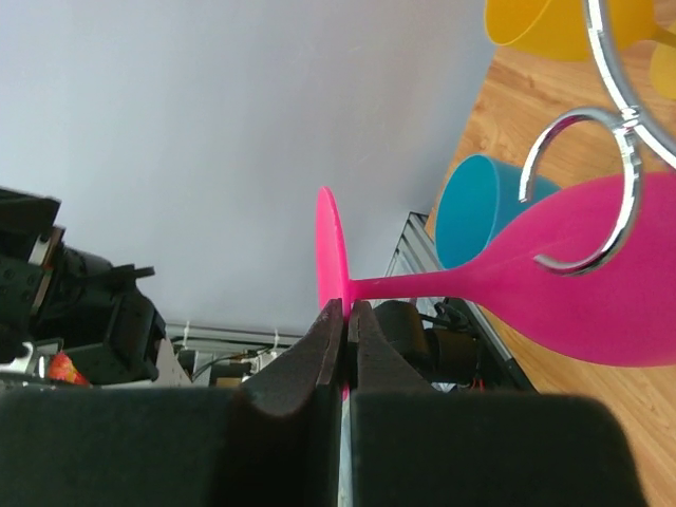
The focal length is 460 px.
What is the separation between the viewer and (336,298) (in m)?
0.141

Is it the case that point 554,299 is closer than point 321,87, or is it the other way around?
point 554,299

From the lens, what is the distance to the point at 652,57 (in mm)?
365

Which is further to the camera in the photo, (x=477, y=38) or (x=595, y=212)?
(x=477, y=38)

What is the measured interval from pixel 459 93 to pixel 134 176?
499mm

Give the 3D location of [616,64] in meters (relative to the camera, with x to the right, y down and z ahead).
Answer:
(0.070, -0.047, 0.108)

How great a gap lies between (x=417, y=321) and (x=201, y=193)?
397 millimetres

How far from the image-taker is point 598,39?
0.112 meters

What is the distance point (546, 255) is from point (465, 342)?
37.8cm

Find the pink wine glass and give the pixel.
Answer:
(664, 275)

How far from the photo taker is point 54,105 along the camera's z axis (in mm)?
609

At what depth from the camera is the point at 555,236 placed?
15.7cm

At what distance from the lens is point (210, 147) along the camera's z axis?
669 millimetres

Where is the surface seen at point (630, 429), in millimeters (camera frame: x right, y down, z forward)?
(226, 136, 335)

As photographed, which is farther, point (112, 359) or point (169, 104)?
point (169, 104)

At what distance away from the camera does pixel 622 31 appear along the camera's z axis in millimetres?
290

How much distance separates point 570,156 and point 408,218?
14.29 inches

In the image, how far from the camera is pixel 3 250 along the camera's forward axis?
0.938 feet
